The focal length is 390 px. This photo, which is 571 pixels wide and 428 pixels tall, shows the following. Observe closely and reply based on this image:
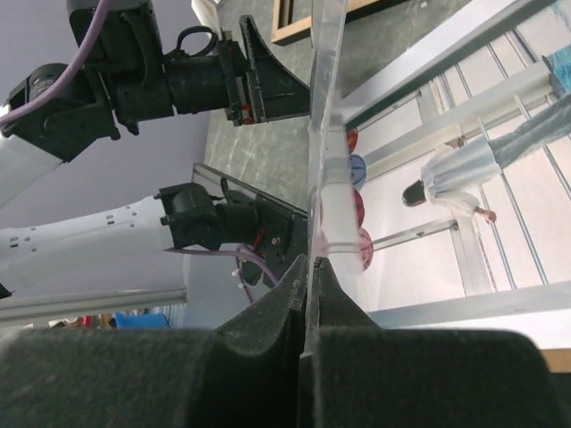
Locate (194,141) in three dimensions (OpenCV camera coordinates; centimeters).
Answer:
(-19.2, -15.6, 85.2)

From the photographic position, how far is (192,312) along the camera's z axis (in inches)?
34.63

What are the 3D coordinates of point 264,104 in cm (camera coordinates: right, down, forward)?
(-2.0, -11.1, 39.7)

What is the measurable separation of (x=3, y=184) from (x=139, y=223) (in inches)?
6.04

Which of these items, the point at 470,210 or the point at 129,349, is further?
the point at 470,210

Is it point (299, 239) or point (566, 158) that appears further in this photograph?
point (299, 239)

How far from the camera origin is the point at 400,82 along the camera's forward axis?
15.61 inches

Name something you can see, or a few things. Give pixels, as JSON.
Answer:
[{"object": "clear transparent sheet", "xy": [325, 133]}]

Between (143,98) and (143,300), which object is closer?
(143,98)

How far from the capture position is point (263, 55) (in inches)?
15.03

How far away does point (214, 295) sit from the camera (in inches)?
30.84

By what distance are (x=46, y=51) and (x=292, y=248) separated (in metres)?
0.533

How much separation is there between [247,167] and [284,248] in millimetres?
185

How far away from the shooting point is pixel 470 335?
0.032m

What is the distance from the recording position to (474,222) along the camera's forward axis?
322 mm

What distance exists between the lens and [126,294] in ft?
2.813

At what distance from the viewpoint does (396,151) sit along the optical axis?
0.398 meters

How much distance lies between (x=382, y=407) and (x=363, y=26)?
1.611 ft
